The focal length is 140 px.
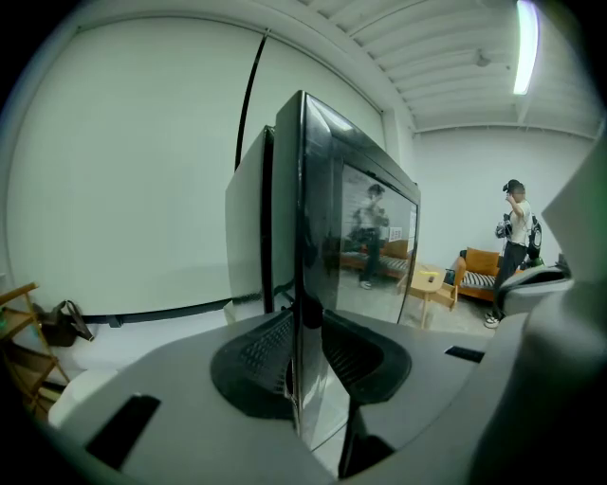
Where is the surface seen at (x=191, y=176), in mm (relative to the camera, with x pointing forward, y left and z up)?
(546, 539, 312)

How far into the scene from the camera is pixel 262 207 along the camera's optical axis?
0.122 metres

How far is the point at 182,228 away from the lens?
563mm

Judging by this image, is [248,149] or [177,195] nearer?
[177,195]

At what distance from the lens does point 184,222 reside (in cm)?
56.4

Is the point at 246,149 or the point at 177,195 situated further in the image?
the point at 246,149

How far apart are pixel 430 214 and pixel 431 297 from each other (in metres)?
1.712

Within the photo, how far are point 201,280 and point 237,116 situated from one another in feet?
3.002

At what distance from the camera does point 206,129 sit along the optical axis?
1.731 ft

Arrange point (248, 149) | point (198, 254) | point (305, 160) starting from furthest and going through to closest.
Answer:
point (248, 149)
point (198, 254)
point (305, 160)

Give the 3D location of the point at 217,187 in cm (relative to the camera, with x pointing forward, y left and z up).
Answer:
(63.2, 43.3, 27.5)

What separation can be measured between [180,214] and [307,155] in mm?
741

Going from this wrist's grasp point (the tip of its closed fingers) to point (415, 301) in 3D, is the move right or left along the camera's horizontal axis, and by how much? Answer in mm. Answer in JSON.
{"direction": "right", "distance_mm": 1246}

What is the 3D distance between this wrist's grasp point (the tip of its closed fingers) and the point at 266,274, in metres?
0.052

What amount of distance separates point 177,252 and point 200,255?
0.373 feet

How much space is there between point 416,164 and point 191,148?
9.895 feet

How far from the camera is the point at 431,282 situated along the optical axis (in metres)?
1.013

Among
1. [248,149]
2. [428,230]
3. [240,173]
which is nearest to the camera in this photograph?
[240,173]

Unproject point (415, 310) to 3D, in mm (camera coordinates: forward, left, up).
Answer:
(1207, -1189, -732)

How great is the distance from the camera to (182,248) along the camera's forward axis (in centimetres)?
57.2

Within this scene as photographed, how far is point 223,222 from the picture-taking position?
67.9cm

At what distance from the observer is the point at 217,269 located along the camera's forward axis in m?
0.690

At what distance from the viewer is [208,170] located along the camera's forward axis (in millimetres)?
589

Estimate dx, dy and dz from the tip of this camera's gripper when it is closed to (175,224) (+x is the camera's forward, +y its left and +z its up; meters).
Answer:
(0.431, 0.610, 0.136)

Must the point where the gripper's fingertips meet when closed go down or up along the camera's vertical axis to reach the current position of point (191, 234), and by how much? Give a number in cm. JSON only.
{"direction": "up", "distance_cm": 8.8}

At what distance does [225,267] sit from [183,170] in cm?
53.9

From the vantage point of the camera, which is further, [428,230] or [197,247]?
[428,230]
